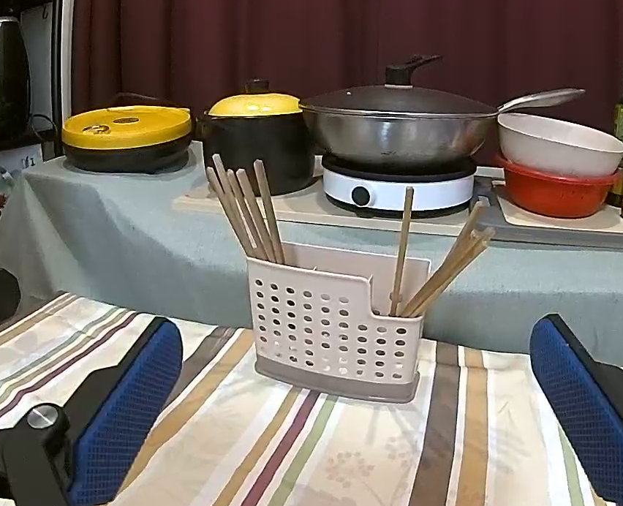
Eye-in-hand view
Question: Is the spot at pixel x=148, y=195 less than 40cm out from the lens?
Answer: Nope.

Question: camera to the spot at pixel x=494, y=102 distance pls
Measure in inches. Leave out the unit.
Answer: 38.0

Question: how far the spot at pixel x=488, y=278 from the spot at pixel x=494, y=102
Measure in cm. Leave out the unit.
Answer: 59.0

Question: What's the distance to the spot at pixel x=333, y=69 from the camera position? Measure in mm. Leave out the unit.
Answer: 1074

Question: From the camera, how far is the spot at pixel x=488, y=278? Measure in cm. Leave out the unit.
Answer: 56.9

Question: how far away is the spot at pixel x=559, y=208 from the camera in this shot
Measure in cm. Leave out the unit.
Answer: 61.8

